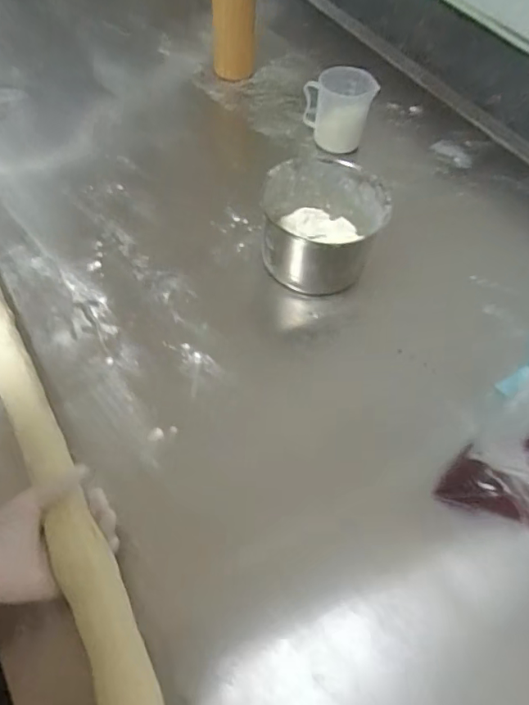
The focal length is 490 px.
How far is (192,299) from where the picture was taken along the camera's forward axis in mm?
692

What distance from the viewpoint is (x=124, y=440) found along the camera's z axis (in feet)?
1.876

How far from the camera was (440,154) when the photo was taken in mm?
880

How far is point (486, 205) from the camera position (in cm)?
83.3

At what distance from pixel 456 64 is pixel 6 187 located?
86.1 centimetres

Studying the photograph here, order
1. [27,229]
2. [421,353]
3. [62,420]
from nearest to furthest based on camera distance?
[62,420], [421,353], [27,229]

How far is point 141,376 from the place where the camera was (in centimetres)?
62.7

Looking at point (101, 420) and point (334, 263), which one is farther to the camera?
point (334, 263)

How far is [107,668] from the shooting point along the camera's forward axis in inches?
16.30

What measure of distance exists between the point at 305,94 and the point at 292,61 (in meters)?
0.313

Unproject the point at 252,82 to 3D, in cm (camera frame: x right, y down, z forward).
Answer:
(-2.3, -52.7, 95.9)

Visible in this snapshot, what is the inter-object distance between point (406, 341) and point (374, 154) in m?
0.408

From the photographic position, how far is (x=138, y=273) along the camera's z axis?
71.7cm

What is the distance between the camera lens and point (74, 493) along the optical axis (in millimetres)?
474

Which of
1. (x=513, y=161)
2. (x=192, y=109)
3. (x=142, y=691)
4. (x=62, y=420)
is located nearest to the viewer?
(x=142, y=691)

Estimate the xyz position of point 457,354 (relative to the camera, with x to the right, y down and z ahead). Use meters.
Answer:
(0.252, 0.003, 0.643)

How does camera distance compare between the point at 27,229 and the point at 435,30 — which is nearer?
the point at 27,229

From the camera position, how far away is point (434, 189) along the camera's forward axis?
82.5 centimetres

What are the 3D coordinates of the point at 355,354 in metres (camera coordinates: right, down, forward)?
(0.118, 0.002, 0.639)

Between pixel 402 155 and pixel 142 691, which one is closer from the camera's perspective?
pixel 142 691

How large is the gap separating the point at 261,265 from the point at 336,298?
0.120 metres

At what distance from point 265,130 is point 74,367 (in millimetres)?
561

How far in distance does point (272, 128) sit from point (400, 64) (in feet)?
1.204
